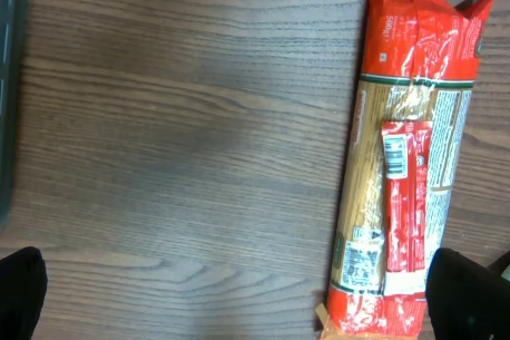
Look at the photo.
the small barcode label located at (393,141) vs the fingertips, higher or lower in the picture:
higher
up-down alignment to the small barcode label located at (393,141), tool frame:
4.1 centimetres down
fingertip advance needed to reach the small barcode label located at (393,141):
16.0 centimetres
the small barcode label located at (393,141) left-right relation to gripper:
right
